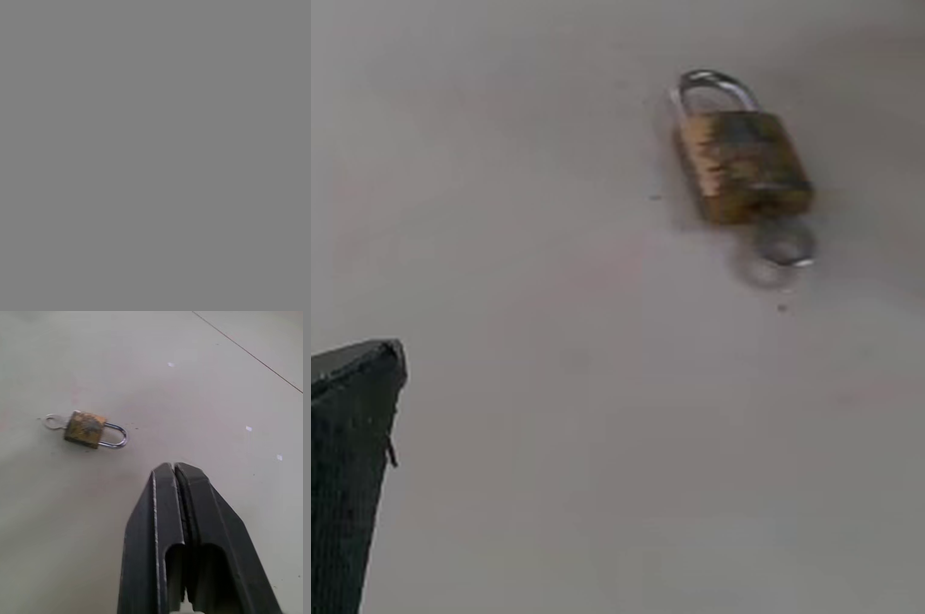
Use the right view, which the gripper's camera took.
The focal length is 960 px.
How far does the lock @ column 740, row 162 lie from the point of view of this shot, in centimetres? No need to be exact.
Roughly 19 centimetres

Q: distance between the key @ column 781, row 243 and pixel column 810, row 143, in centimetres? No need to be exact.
Roughly 3 centimetres

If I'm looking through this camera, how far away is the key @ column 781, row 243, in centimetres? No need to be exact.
Roughly 19 centimetres

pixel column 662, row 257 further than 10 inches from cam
No

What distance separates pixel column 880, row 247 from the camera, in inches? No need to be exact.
Roughly 7 inches

